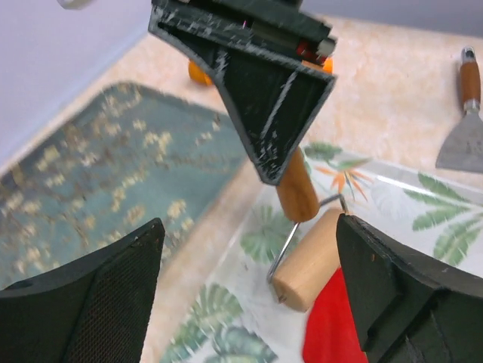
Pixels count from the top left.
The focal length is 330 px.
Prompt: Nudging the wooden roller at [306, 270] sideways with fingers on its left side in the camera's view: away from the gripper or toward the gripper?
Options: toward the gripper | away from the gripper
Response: away from the gripper

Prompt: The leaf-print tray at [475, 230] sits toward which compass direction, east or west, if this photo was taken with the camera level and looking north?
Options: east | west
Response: east

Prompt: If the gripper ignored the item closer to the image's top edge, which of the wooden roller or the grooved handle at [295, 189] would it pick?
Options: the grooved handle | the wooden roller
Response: the wooden roller

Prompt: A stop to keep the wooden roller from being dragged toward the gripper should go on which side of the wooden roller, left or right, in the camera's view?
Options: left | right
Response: left

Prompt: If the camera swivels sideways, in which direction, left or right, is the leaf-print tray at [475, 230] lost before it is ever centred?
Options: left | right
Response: left

